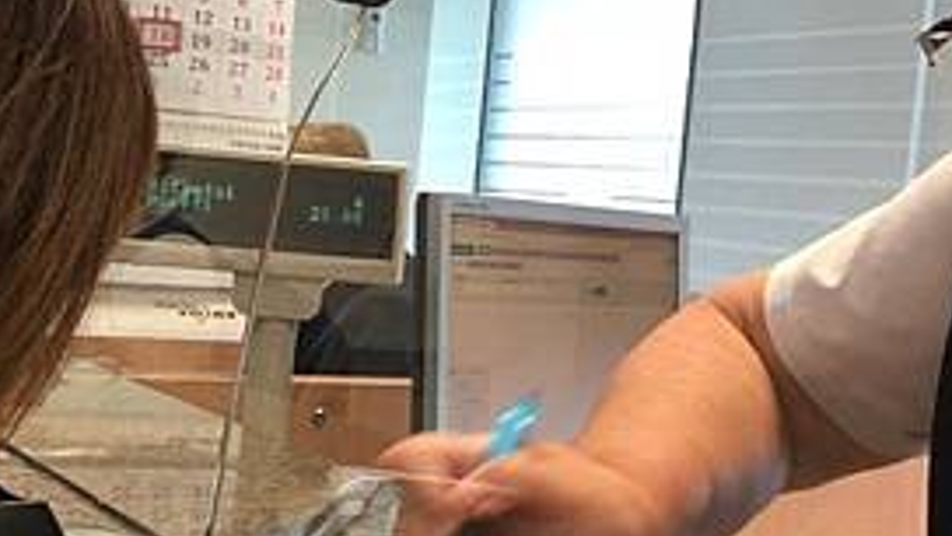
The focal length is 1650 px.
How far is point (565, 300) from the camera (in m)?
1.42
